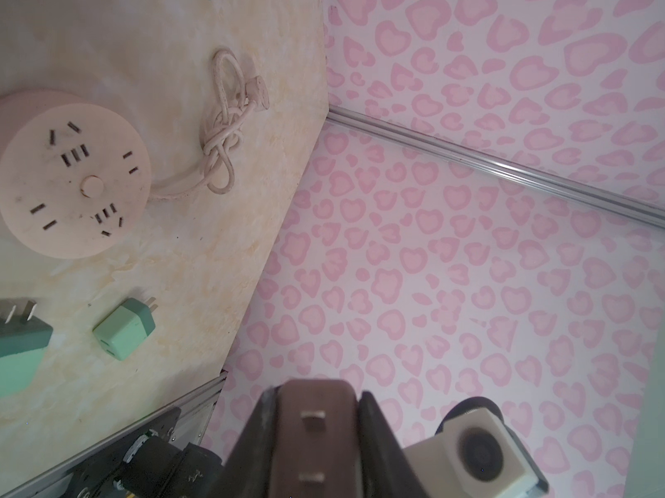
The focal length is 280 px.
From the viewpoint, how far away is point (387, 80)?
0.642 meters

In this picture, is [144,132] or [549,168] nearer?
[144,132]

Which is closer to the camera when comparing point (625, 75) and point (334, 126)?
point (625, 75)

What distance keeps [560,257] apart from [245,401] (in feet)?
2.808

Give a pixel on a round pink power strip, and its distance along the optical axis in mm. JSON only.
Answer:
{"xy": [68, 181], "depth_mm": 166}

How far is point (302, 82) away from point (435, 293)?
0.547 metres

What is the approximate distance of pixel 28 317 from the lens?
18.4cm

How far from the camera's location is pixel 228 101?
1.101 ft

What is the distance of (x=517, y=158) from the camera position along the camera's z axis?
28.55 inches

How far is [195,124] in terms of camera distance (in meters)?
0.294

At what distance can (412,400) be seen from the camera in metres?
0.679

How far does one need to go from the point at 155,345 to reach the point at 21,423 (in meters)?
0.143

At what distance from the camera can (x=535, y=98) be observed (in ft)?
1.857

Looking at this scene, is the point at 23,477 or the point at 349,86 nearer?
the point at 23,477

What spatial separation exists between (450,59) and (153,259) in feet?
1.975

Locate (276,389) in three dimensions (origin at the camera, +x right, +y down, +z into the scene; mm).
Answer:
(-16, 37, 77)

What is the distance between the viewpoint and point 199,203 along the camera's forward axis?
346 mm

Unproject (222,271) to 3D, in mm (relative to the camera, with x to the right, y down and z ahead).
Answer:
(-191, 37, 472)
